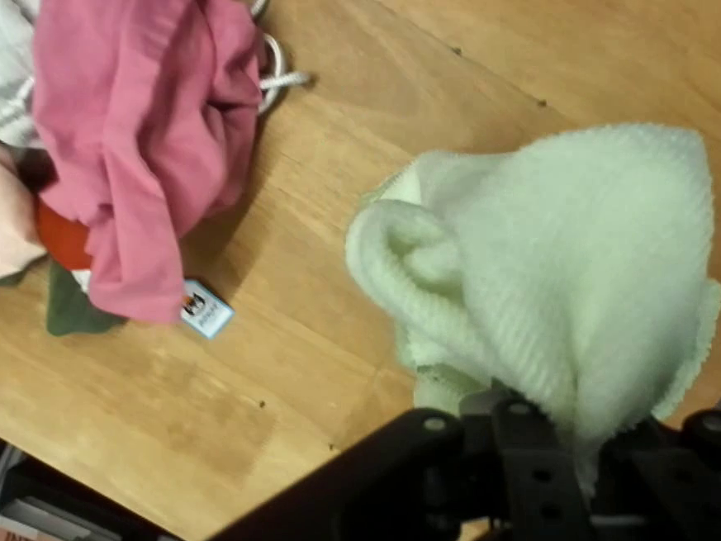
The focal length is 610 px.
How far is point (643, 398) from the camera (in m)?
0.127
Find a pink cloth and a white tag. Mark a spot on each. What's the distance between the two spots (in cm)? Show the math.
Pink cloth: pixel (146, 64), depth ≈ 35.3 cm
White tag: pixel (206, 310), depth ≈ 47.4 cm
Offset across the image ≈ 14.6 cm
Depth offset = 47.4 − 35.3 = 12.1 cm
Distance = √(offset across the image² + depth offset²) = √(14.6² + 12.1²) = 19.0 cm
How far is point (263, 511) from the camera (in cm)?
9.5
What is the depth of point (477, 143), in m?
0.429
